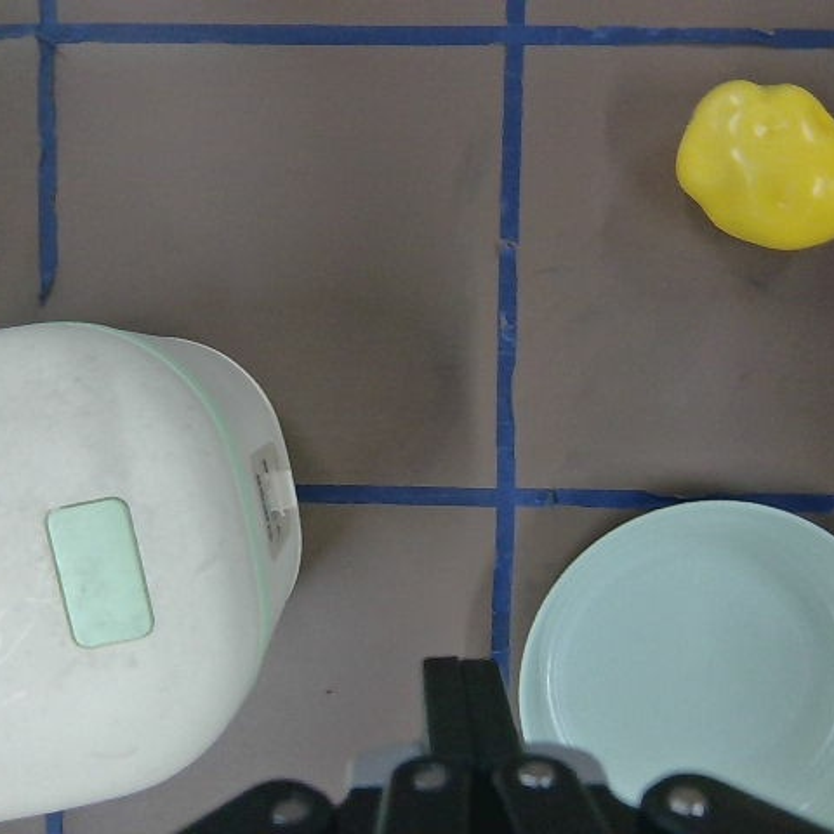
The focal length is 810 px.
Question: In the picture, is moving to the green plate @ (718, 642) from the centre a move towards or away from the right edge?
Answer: towards

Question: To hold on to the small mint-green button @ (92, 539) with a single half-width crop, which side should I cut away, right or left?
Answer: right

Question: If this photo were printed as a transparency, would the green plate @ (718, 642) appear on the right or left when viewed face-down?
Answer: left

